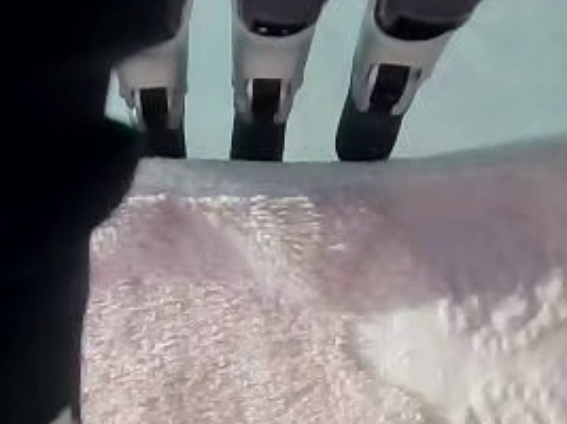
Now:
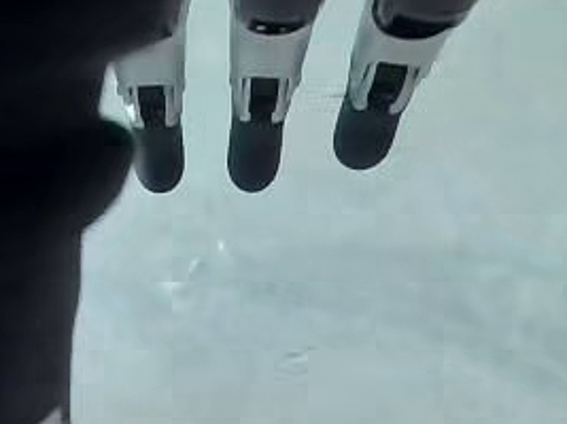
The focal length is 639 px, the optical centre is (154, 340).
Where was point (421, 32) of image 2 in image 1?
on the gripper
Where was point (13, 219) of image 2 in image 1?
on the gripper
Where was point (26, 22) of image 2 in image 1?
on the gripper
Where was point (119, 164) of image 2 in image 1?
on the gripper
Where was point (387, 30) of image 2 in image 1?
on the gripper
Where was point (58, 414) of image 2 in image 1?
on the gripper
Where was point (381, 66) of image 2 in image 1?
on the gripper
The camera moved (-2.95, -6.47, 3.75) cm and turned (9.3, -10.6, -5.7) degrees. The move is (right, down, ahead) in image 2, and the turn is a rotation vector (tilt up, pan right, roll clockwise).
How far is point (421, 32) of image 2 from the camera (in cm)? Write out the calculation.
Same point in image 1: it moves with the camera, so can't triangulate
Depth by eye: about 12.0 cm
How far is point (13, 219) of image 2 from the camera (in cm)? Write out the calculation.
Same point in image 1: it moves with the camera, so can't triangulate
Depth by eye: about 5.3 cm
